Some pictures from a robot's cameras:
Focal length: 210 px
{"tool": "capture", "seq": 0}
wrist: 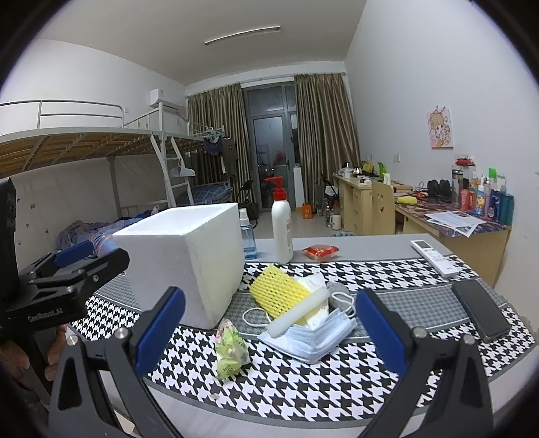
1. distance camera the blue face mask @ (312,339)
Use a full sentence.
From where the picture was taken, the blue face mask @ (312,339) is about 0.21 m away.
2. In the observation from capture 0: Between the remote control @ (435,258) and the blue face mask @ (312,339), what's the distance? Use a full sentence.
The direct distance between the remote control @ (435,258) and the blue face mask @ (312,339) works out to 0.37 m.
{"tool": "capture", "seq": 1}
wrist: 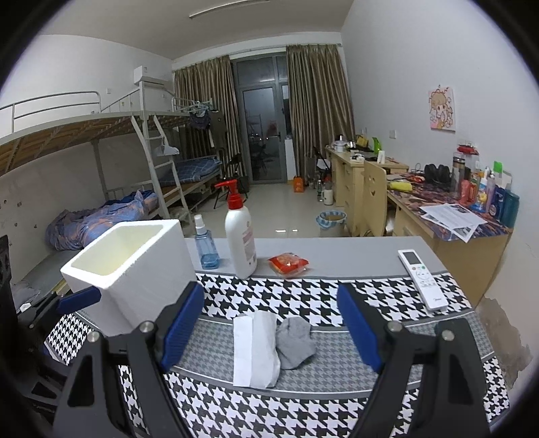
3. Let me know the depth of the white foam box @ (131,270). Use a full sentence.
In camera coordinates, the white foam box @ (131,270) has a depth of 0.21 m.
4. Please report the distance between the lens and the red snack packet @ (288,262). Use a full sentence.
Looking through the camera, the red snack packet @ (288,262) is about 0.42 m away.
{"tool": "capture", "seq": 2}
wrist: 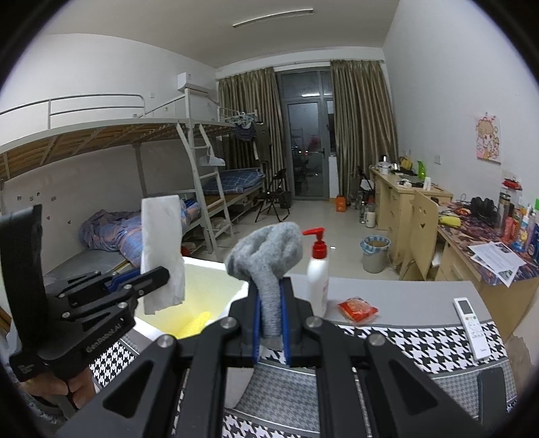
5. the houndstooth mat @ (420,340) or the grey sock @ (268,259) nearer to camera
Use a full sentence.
In the comparison between the houndstooth mat @ (420,340) and the grey sock @ (268,259), the closer to the camera is the grey sock.
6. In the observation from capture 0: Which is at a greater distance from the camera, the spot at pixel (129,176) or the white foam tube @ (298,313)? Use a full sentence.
Of the spot at pixel (129,176) and the white foam tube @ (298,313), the one farther from the camera is the spot at pixel (129,176).
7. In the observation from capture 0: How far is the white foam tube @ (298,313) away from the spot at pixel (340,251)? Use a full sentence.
The vector from the white foam tube @ (298,313) to the spot at pixel (340,251) has a length of 0.29 m.
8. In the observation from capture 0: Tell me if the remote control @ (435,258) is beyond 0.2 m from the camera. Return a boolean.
True
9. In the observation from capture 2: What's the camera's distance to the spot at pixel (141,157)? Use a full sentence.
Along the camera's viewing axis, the spot at pixel (141,157) is 2.23 m out.
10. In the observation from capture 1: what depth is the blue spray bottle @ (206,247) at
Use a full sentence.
The camera sees the blue spray bottle @ (206,247) at a depth of 0.45 m.
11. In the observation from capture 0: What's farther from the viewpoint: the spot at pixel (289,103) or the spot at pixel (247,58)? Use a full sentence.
Comparing the spot at pixel (289,103) with the spot at pixel (247,58), the object at greater depth is the spot at pixel (289,103).
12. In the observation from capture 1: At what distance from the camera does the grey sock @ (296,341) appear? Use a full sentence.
The z-distance from the camera to the grey sock @ (296,341) is 0.25 m.
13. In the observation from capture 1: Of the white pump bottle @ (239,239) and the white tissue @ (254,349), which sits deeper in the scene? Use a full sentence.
From the camera's viewpoint, the farther of the white pump bottle @ (239,239) and the white tissue @ (254,349) is the white pump bottle.
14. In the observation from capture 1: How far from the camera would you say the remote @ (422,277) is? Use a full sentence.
The remote @ (422,277) lies at roughly 0.32 m from the camera.
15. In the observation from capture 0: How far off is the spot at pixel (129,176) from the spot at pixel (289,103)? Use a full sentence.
A string stretched from the spot at pixel (289,103) to the spot at pixel (129,176) would measure 3.16 m.
